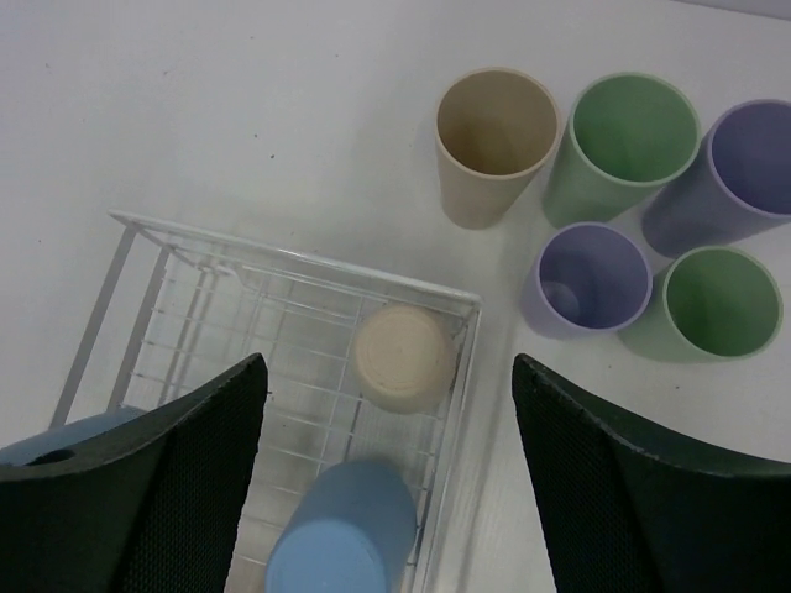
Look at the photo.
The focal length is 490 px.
(1) Should the end effector go left or right so it's aligned with the small matte purple cup seen at (x=588, y=283)?
Solution: right
(2) How much lateral travel brings the tool tip in line with the green cup seen at (x=714, y=308)?
Solution: right by 0.253 metres
(3) What's the remaining forward stroke to the green cup seen at (x=714, y=308)?
Solution: 0.152 metres
(4) How far is the small matte purple cup seen at (x=588, y=283) in front of your fingers, counting only the gripper's forward direction?
Solution: 0.187 metres
(5) how far left or right do the fingers have to go to be in line with the blue cup seen at (x=347, y=540)
Solution: left by 0.020 metres
